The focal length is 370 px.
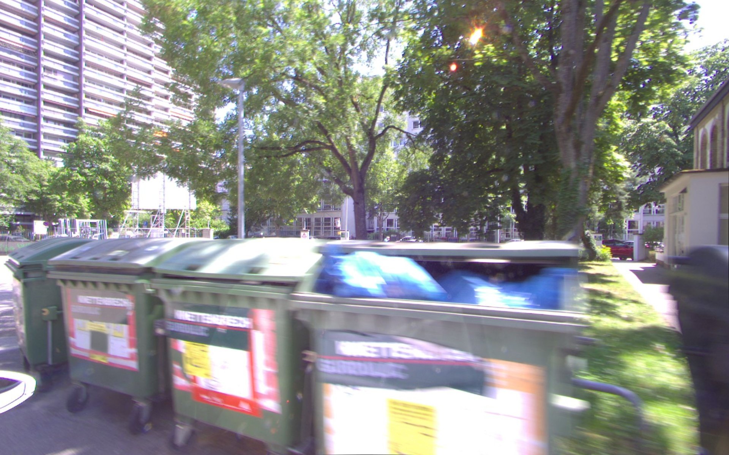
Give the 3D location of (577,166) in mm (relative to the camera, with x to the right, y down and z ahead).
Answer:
(5185, -1608, 9106)

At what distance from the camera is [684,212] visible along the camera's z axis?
14.4 metres

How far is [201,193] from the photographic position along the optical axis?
14.8 metres

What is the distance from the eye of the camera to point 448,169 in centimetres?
1788

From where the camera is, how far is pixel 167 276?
2597 mm

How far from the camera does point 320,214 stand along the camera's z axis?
188 ft

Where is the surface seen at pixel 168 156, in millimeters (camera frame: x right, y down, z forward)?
(-5630, -2137, 10648)

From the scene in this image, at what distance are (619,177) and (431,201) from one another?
9.72 meters

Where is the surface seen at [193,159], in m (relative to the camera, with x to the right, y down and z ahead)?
(-4.93, -2.06, 10.71)

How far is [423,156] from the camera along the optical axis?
843 inches

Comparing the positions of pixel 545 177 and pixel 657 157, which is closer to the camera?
pixel 545 177

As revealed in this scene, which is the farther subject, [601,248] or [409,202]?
[601,248]

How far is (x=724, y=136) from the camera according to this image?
16578 millimetres

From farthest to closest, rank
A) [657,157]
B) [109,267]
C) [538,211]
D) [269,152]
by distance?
[657,157] > [538,211] > [269,152] > [109,267]

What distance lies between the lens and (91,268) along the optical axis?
299cm

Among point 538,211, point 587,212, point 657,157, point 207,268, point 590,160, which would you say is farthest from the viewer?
point 657,157

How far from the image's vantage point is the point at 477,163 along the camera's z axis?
52.7 ft

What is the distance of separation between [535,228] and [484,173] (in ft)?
10.1

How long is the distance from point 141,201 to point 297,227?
35060mm

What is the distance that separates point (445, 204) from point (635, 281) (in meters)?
7.27

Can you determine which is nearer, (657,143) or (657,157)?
(657,143)

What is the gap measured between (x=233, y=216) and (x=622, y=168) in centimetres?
4664

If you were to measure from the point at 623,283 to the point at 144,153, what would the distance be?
1469 cm
